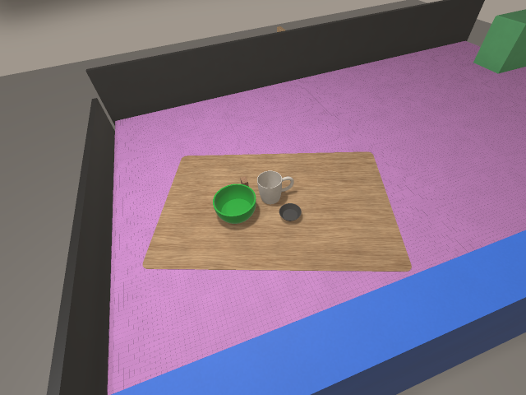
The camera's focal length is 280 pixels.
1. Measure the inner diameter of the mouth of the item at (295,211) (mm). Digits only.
59
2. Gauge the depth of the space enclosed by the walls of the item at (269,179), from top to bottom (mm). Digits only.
71
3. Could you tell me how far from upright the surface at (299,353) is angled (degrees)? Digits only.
90
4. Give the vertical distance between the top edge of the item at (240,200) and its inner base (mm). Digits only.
48
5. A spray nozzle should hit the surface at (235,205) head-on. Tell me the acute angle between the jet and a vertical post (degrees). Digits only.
0
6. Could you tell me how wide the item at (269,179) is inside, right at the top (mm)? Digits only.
68
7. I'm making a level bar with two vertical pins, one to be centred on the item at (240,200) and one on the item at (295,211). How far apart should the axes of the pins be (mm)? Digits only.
155
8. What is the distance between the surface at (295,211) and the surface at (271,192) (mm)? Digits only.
88
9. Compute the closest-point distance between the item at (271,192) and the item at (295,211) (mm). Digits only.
29
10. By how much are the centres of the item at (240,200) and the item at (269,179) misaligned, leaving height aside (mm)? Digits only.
112
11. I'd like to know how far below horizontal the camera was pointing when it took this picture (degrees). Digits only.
48
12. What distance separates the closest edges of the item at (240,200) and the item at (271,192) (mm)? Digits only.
17
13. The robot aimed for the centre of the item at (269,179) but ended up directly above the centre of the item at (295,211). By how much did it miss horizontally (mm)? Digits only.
92
